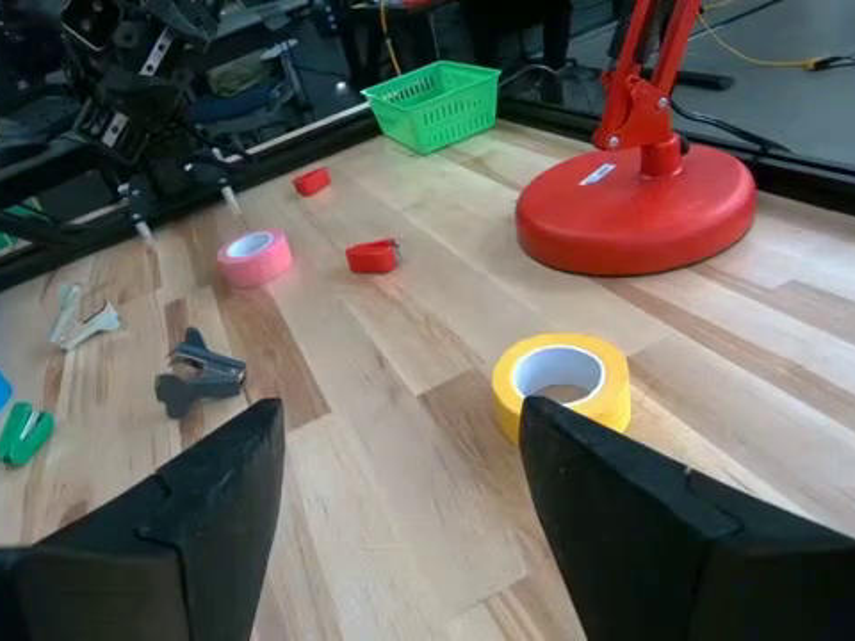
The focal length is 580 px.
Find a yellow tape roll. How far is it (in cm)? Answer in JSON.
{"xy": [553, 358], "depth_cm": 28.0}
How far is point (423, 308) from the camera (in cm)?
38.7
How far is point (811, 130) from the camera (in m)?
2.141
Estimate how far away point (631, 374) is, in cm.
28.6
